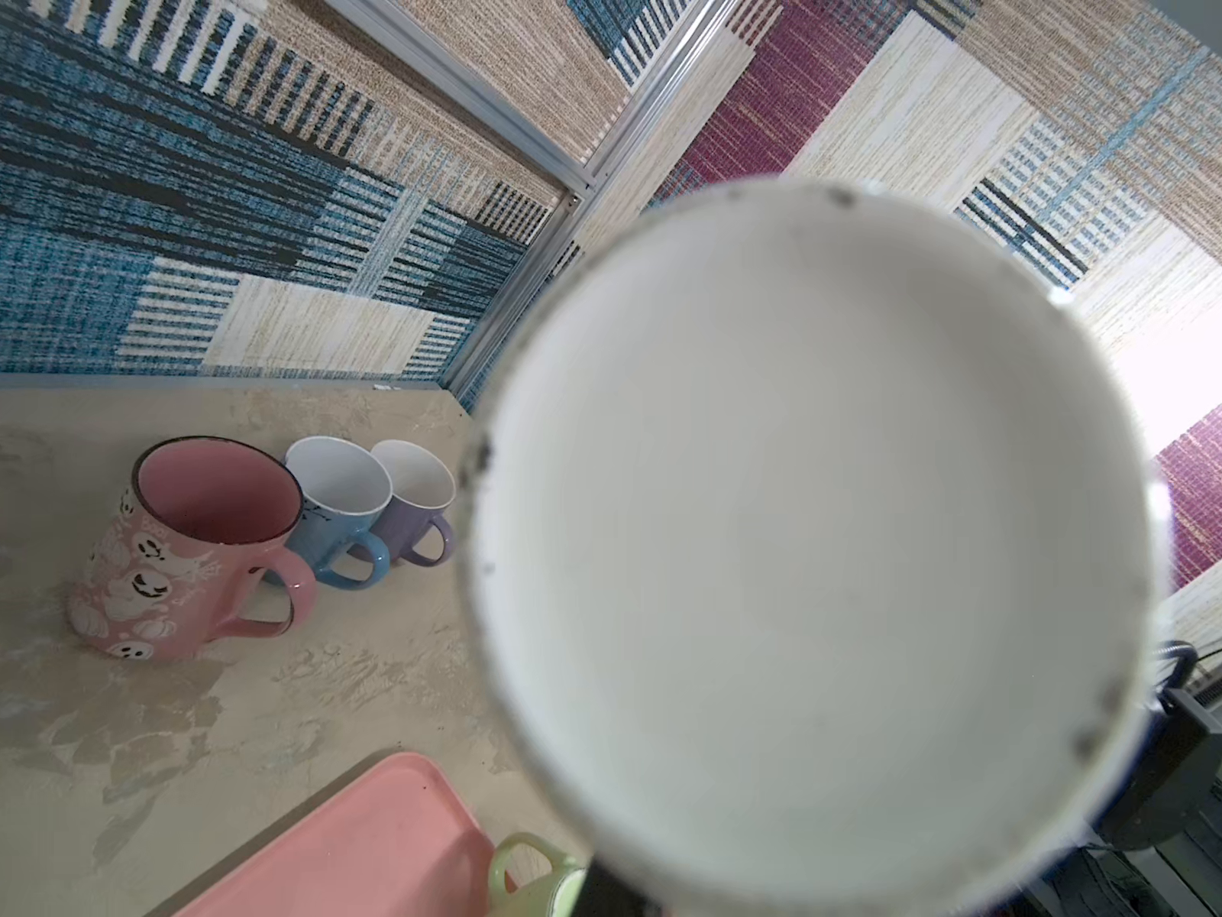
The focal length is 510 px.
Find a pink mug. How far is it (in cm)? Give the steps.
Position in the image: (198, 491)
Edge pixels: (167, 440), (199, 647)
Apparent size = √((199 - 167)² + (647 - 440)²) = 209 px
Real size ≈ 13.3 cm
Depth = focal length × real size / apparent size = 510 × 13.3 / 209 = 32.5 cm
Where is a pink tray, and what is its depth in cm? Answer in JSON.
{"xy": [392, 848], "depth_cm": 36.2}
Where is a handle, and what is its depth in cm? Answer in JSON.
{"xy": [418, 558], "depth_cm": 52.7}
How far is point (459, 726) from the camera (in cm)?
46.1
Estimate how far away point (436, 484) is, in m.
0.54
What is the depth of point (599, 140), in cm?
74.8
